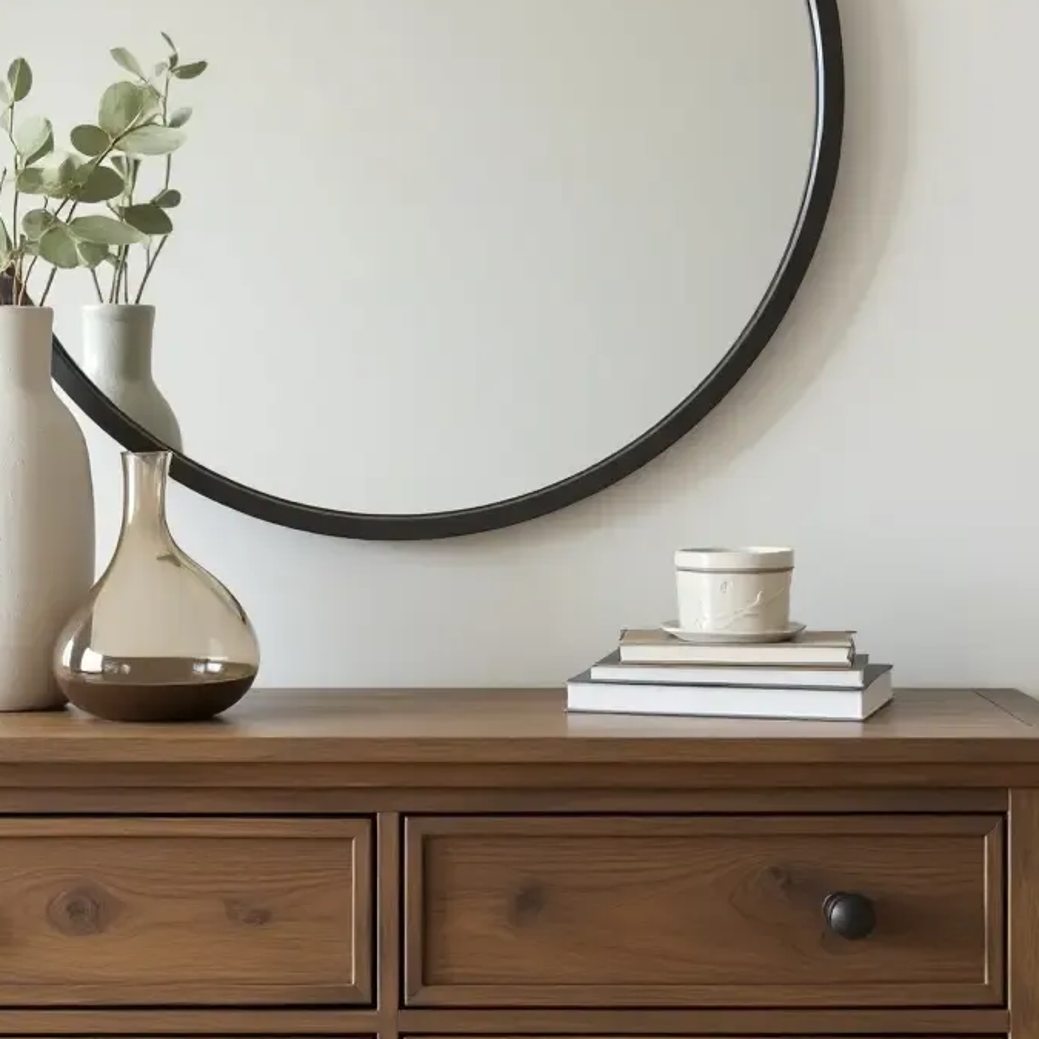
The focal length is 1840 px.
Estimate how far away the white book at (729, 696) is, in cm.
158.7
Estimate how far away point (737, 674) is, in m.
1.592
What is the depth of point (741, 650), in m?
1.598
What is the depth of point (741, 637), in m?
1.639
